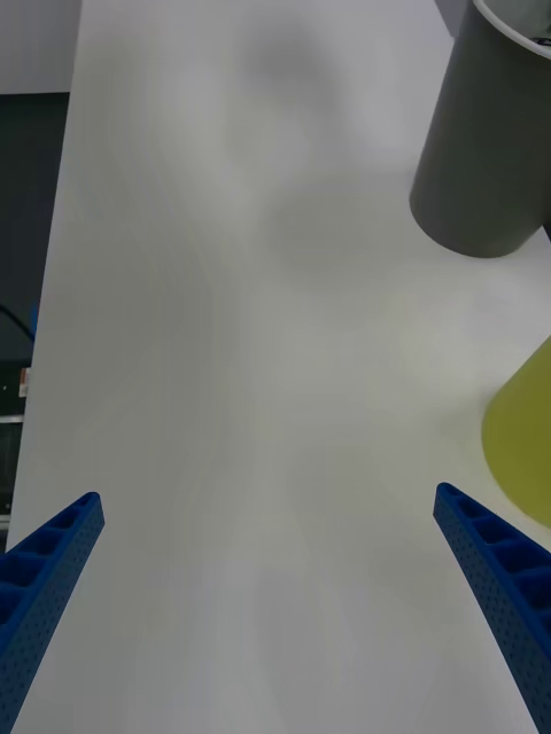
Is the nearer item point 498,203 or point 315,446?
point 315,446

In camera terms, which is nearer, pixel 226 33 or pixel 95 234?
pixel 95 234

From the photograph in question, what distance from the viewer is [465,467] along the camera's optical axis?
1.388ft

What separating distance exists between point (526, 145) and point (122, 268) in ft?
1.348

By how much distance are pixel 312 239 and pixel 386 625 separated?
40.6 centimetres

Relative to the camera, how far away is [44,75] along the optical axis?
5.127ft

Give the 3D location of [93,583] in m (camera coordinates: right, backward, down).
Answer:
(-0.142, -0.358, 0.171)

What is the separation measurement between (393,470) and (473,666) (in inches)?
6.41

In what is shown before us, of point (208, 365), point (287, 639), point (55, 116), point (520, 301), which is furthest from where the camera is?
point (55, 116)

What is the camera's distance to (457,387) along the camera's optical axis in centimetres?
46.0

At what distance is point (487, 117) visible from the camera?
1.295ft

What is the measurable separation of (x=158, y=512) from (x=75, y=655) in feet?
0.387

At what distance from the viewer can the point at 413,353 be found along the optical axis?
47.5cm

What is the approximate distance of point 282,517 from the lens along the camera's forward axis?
39.4cm

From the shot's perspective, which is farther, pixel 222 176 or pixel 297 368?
pixel 222 176

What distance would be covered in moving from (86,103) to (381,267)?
0.465 m

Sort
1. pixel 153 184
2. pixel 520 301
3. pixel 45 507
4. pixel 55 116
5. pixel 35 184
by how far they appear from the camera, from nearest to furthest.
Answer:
1. pixel 45 507
2. pixel 520 301
3. pixel 153 184
4. pixel 35 184
5. pixel 55 116

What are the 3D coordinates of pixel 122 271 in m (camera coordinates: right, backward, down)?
(-0.163, -0.495, -0.109)

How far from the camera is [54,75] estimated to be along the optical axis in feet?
5.142

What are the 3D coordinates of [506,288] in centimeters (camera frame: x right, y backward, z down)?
(27.4, -52.0, -9.5)

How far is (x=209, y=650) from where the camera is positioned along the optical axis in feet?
1.130

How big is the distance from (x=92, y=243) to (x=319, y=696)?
0.489 meters

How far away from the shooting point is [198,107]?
63.1cm
